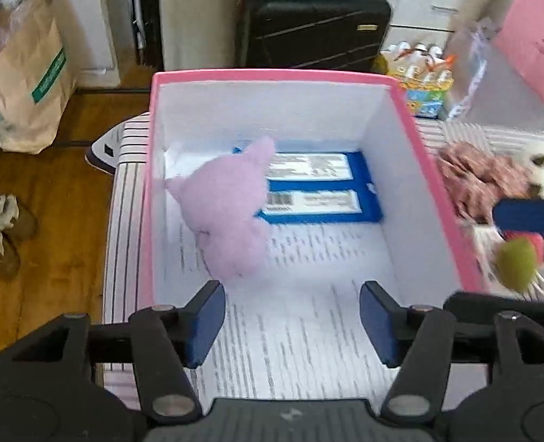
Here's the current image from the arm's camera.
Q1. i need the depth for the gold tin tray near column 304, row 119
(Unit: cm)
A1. I don't see the gold tin tray anywhere in the frame.

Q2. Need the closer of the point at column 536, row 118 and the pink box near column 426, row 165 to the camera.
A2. The pink box near column 426, row 165.

